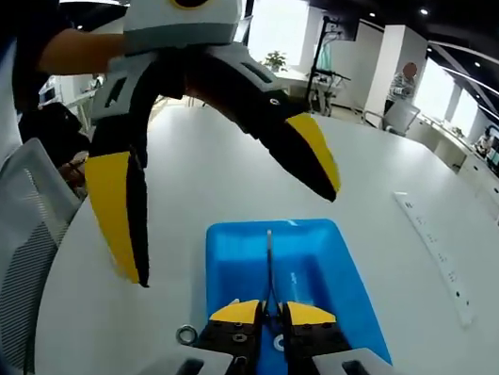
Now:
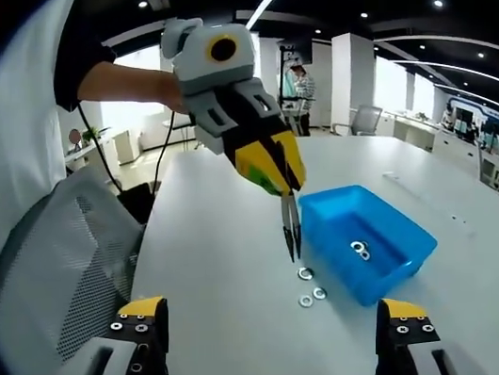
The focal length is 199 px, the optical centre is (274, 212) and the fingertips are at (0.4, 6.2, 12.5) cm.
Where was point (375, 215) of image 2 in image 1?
[332, 268]
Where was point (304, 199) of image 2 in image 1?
[213, 229]
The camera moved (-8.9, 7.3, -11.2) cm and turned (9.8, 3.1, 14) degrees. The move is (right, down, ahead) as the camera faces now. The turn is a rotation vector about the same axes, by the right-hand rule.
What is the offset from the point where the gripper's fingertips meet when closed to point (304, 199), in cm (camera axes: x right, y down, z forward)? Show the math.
Same point in image 1: (213, 229)
Lens distortion: small
With the camera's turn undone = (213, 229) rotated by (-9.8, -3.1, -14) degrees = (209, 281)
Parallax in x = 209 - 304 = -95 px
Pixels from centre = 209 - 274 = -65 px
Depth = (focal length * move right - pixels from centre * move ahead) / parallax = (199 * (-8.9) - (-65) * (-11.2)) / (-95) = (-1771.1 - 728) / (-95) = -2499.1 / (-95) = 26.3 cm
Right of the camera: about 4.1 cm
Down from the camera: about -1.8 cm
Offset = (right, down, depth) - fingertips = (4.1, -1.8, 26.3) - (0.4, 6.2, 12.5) = (3.7, -8.0, 13.8) cm
Between the fingers? no
